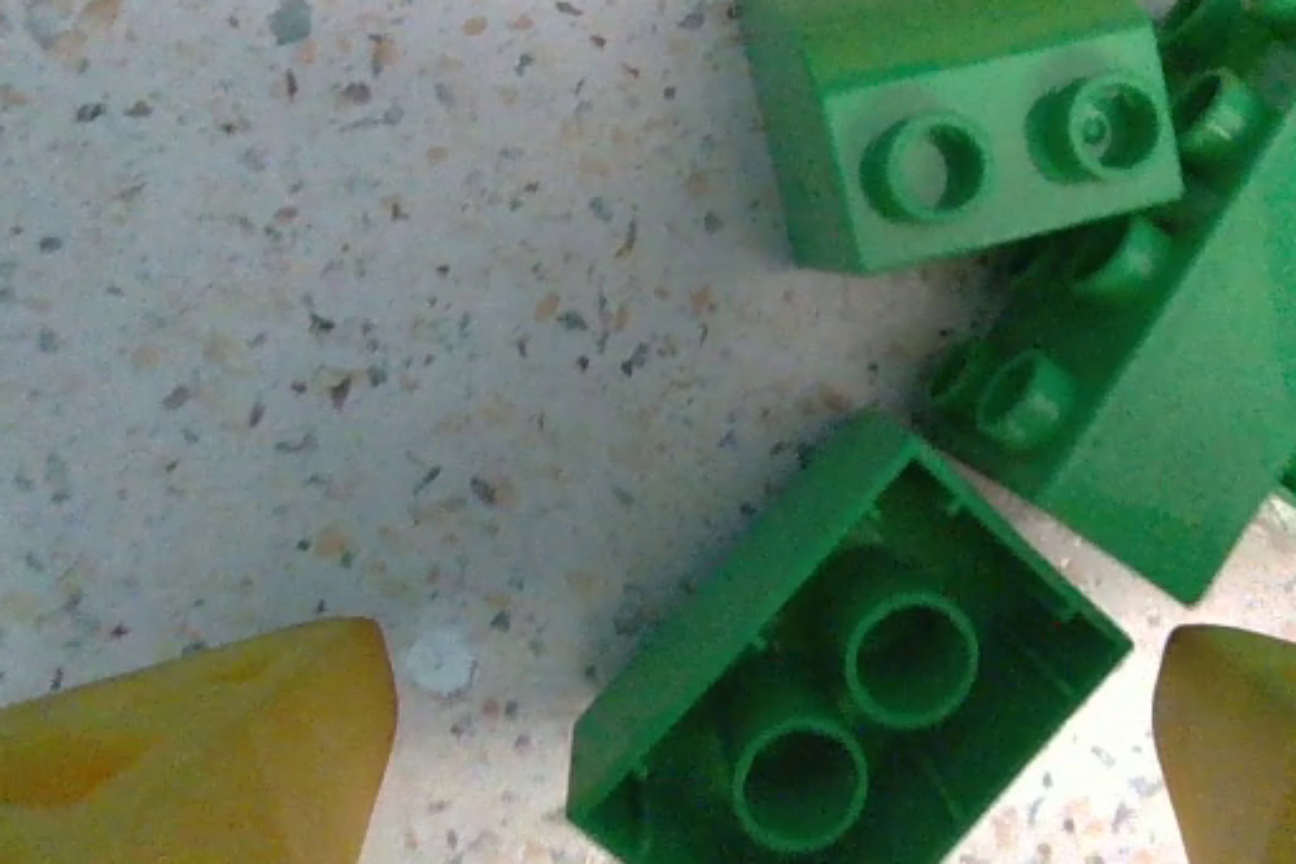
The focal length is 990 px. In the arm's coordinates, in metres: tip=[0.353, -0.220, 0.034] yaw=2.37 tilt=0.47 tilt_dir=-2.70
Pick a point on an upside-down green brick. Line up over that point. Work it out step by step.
Upside-down green brick: at (845, 683)
Spot straight below the gripper: (768, 671)
Error right in the picture ≈ 0.006 m
Error up in the picture ≈ -0.001 m
Picture right, in the arm's axes = (cos(yaw), sin(yaw)) = (cos(2.37), sin(2.37)) = (-0.717, 0.697)
Picture up, in the arm's axes = (-sin(yaw), cos(yaw)) = (-0.697, -0.717)
Move = error right × picture right + error up × picture up = 0.006 × (-0.717, 0.697) + (-0.001) × (-0.697, -0.717) = (-0.004, 0.005) m
New position = tip + move = (0.353, -0.220) + (-0.004, 0.005) = (0.349, -0.215) m
Length of the move = √((-0.004)² + 0.005²) = 0.006 m
Lined up before moving (within 0.02 m)? 0.006 < 0.02, so yes
